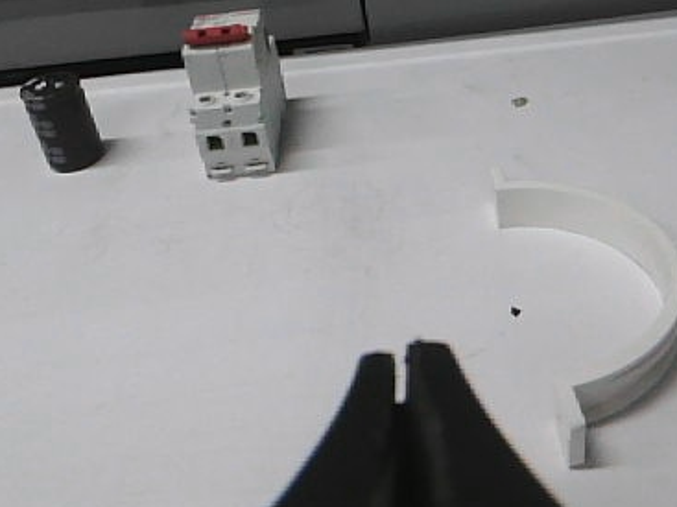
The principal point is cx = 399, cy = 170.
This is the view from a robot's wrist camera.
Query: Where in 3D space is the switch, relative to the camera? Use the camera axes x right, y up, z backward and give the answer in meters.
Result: -0.082, 0.036, -0.447
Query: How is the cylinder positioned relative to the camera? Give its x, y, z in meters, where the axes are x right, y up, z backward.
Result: -0.176, 0.024, -0.471
